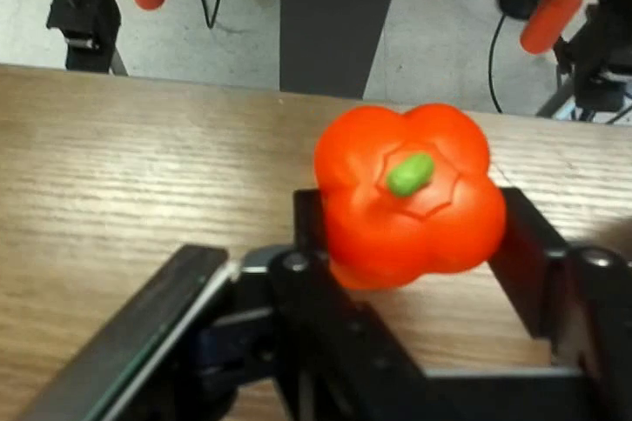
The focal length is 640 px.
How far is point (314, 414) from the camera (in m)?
0.103
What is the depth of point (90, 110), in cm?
24.9
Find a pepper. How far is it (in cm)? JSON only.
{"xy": [414, 203], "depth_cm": 15.0}
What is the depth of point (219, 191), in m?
0.241
